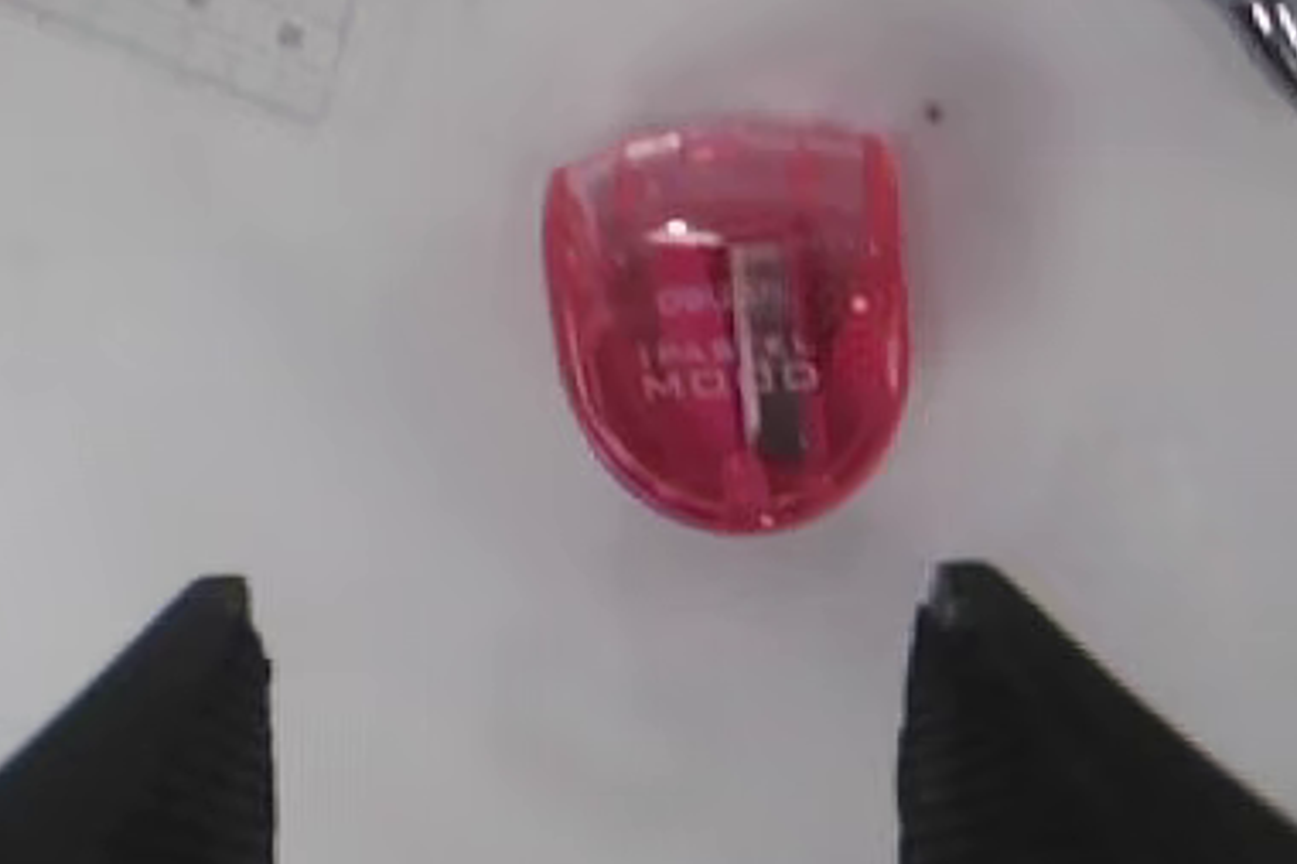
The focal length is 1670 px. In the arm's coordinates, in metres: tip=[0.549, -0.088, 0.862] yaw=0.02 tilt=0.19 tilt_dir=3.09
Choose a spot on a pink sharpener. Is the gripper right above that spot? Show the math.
Pink sharpener: at (732, 322)
Spot straight below the gripper: (668, 310)
Offset right in the picture ≈ 0.007 m
Offset up in the picture ≈ -0.001 m
Picture right, in the arm's axes = (cos(yaw), sin(yaw)) = (cos(0.02), sin(0.02)) = (1.000, 0.020)
Picture up, in the arm's axes = (-sin(yaw), cos(yaw)) = (-0.020, 1.000)
Move = offset right × picture right + offset up × picture up = 0.007 × (1.000, 0.020) + (-0.001) × (-0.020, 1.000) = (0.007, -0.001) m
Goal = tip + move = (0.549, -0.088) + (0.007, -0.001) = (0.556, -0.089) m
Length of the move = √(0.007² + (-0.001)²) = 0.007 m
Lined up (within 0.02 m)? 0.007 < 0.02, so yes
